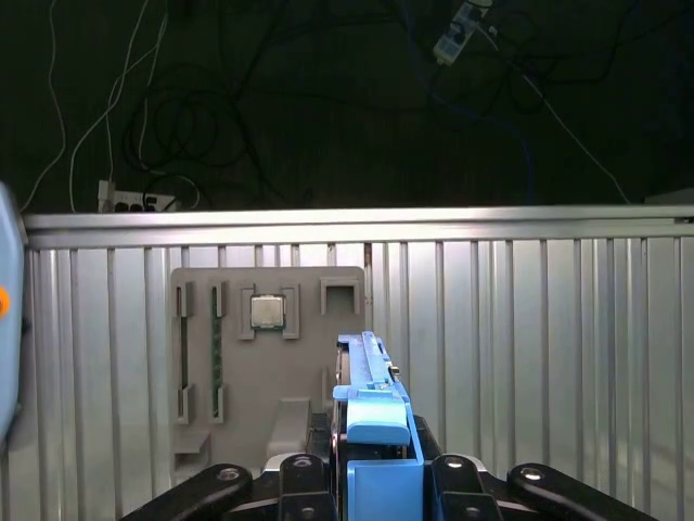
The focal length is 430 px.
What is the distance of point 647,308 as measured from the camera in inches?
19.30

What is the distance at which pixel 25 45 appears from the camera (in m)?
1.264

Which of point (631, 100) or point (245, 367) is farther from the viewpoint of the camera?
point (631, 100)

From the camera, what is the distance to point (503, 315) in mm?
482

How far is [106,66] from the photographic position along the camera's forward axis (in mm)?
1271

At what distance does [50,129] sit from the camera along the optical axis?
4.162ft

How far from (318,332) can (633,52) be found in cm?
146.9

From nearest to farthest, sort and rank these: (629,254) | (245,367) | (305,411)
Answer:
1. (305,411)
2. (245,367)
3. (629,254)

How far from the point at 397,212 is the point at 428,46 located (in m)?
1.043

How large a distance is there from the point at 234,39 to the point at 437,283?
114.6 centimetres

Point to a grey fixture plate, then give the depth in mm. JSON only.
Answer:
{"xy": [270, 403], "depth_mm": 461}

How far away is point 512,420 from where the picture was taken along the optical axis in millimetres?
483

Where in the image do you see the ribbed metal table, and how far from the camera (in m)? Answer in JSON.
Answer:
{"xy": [543, 326], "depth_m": 0.484}

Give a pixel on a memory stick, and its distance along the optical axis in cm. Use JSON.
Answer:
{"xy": [215, 352], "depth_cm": 44.4}

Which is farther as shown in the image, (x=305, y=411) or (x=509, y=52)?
(x=509, y=52)

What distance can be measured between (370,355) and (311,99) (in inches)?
48.58

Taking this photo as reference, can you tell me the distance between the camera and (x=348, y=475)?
11.4 cm

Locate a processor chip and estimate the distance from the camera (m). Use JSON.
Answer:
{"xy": [267, 312], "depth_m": 0.448}

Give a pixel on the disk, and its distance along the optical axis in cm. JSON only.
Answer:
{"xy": [372, 381], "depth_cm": 15.6}

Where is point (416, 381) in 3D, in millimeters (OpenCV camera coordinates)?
(78, 128, 478)

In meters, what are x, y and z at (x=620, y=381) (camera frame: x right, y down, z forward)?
(0.315, 0.133, 0.489)

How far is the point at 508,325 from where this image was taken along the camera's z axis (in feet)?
1.582
